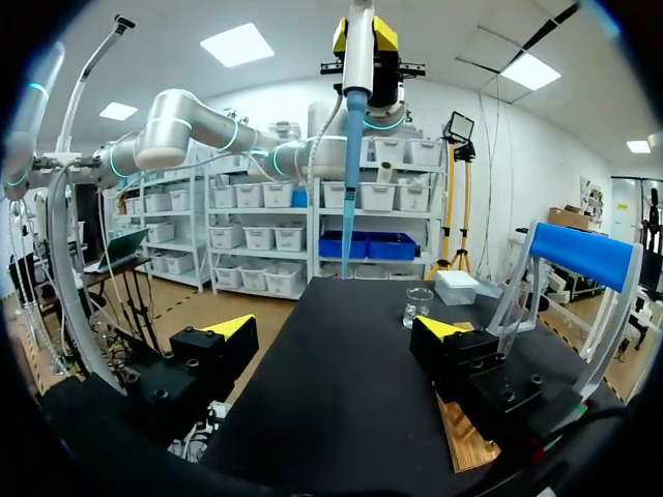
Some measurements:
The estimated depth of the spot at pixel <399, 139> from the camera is 1.726m.
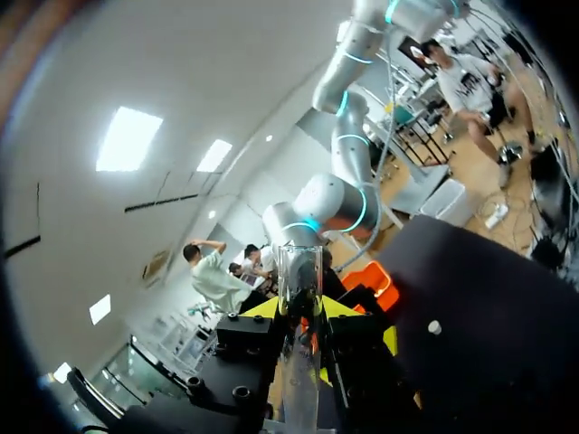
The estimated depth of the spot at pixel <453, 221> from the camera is 1.133m.
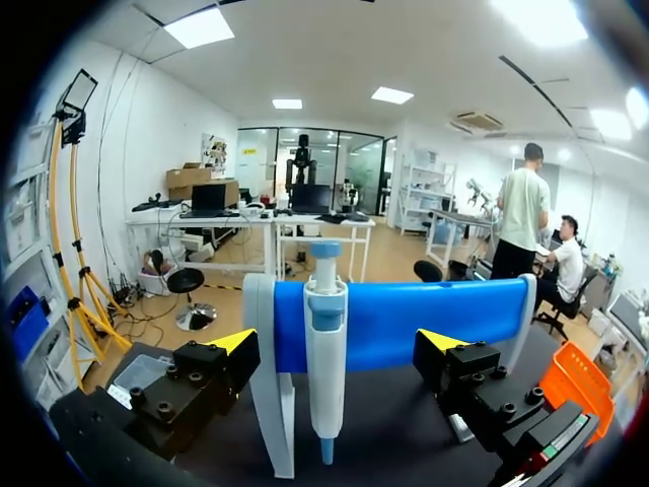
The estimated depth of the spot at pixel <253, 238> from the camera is 3.377m.
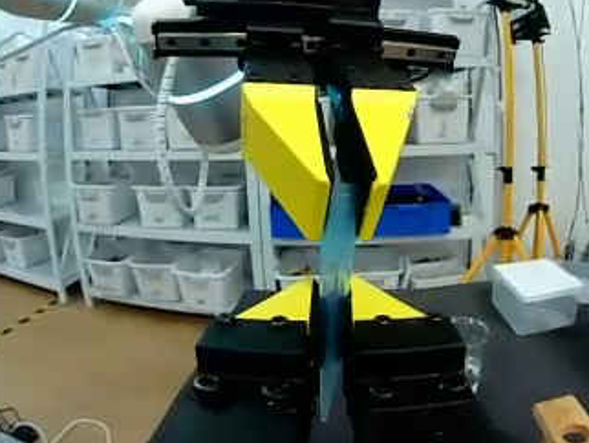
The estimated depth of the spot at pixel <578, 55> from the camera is 1.870m.
